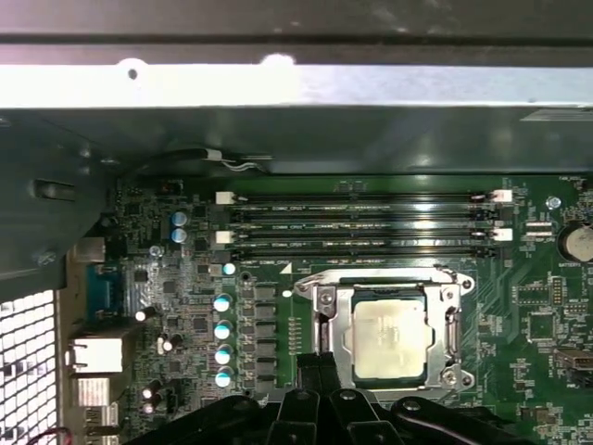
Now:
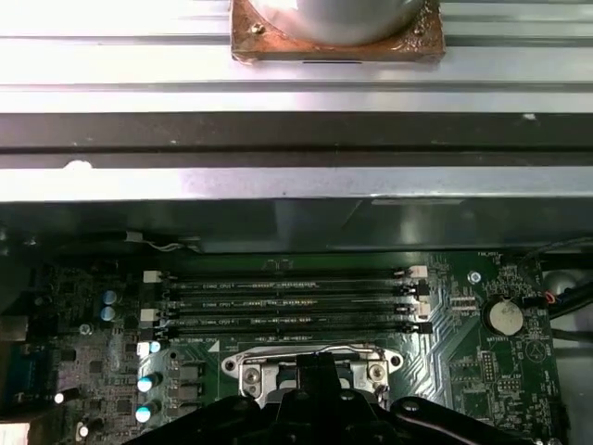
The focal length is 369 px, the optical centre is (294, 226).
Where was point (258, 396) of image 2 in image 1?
[331, 315]
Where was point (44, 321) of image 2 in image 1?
[116, 242]
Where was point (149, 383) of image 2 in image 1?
[226, 302]
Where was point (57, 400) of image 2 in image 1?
[139, 317]
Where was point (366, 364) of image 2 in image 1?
[439, 287]
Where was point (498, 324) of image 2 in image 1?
[574, 250]
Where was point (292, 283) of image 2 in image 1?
[365, 205]
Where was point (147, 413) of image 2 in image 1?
[225, 330]
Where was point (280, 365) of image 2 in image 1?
[355, 287]
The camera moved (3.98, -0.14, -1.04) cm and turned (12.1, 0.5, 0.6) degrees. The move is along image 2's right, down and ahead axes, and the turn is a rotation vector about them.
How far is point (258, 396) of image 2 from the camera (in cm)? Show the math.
In image 1: (331, 315)
Lens distortion: small
With the camera's turn undone = (331, 315) rotated by (-12.1, -0.5, -0.6) degrees = (332, 403)
Shift in x = 332 − 258 = 74 px
Pixels from centre = 332 − 294 = 38 px
Depth = (focal length × move right − pixels from centre × move ahead) / shift = (369 × 3.98 − 38 × (-1.04)) / 74 = (1468.62 − (-39.52)) / 74 = 1508.14 / 74 = 20.4 cm
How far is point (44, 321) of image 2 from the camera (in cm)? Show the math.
In image 1: (116, 242)
Lens distortion: small
With the camera's turn undone = (116, 242) rotated by (-12.1, -0.5, -0.6) degrees = (107, 324)
Shift in x = 107 − 44 = 63 px
Pixels from centre = 107 − 294 = -187 px
Depth = (focal length × move right − pixels from centre × move ahead) / shift = (369 × 3.98 − (-187) × (-1.04)) / 63 = (1468.62 − 194.48) / 63 = 1274.14 / 63 = 20.2 cm
